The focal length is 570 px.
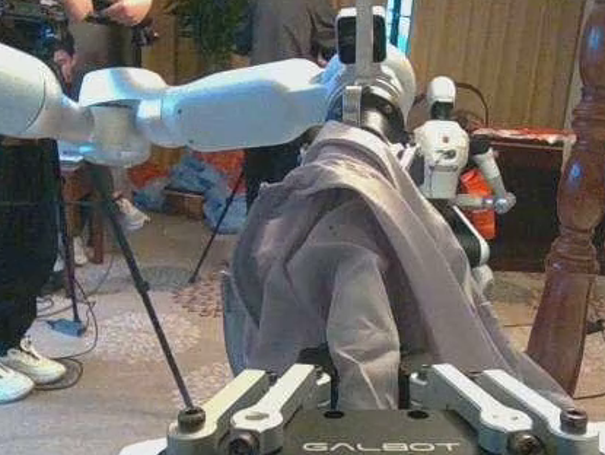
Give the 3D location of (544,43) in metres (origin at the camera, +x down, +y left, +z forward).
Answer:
(-1.681, -2.203, 5.052)

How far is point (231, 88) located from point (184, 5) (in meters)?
4.124

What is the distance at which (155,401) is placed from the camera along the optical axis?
1921 millimetres

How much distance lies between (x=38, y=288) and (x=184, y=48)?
3095 mm

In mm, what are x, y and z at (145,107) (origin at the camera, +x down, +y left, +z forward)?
(-138, 179, 662)

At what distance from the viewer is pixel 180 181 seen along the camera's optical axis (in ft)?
13.317

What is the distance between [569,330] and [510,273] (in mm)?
2537

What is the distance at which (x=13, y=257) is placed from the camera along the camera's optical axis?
1.809 meters

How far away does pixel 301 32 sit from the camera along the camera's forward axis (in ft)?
8.380

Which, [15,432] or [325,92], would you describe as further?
[15,432]

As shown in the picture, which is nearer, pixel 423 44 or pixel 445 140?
pixel 445 140

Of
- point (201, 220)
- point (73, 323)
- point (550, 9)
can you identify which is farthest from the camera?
point (550, 9)

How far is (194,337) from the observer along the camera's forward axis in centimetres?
235.7

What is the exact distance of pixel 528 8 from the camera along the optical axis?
495.0 centimetres

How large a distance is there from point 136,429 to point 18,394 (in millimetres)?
413

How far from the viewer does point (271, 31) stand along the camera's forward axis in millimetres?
2552

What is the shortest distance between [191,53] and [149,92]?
13.640 ft

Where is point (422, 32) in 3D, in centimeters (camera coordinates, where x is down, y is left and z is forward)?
(-171.9, -105.8, 497.2)

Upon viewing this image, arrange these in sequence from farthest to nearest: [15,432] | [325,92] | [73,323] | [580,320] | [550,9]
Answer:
[550,9], [73,323], [15,432], [580,320], [325,92]

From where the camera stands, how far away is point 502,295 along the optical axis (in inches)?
119.00

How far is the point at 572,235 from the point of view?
0.942 m

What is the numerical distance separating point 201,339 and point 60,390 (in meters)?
0.585

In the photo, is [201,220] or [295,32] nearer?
[295,32]
